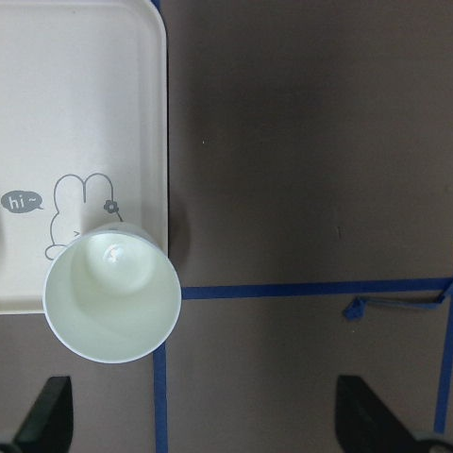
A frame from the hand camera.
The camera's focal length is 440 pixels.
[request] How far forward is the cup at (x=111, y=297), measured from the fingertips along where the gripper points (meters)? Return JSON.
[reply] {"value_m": 0.163}
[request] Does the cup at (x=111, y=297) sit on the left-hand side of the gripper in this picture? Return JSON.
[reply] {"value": true}
